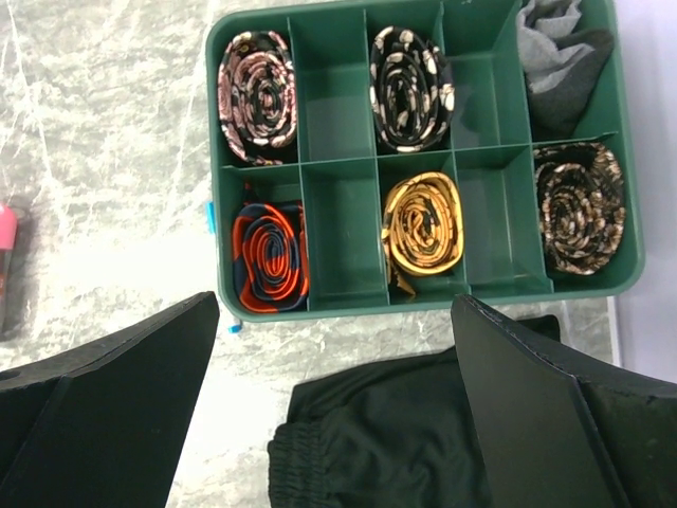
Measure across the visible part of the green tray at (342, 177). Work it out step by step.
True span ≈ 30.5 cm
Edges: (211, 168), (629, 138)
Apparent span = sqrt((629 - 211)^2 + (168 - 138)^2) = 419 px
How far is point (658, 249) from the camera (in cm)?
35.6
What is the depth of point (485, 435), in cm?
11.5
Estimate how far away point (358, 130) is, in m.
0.39
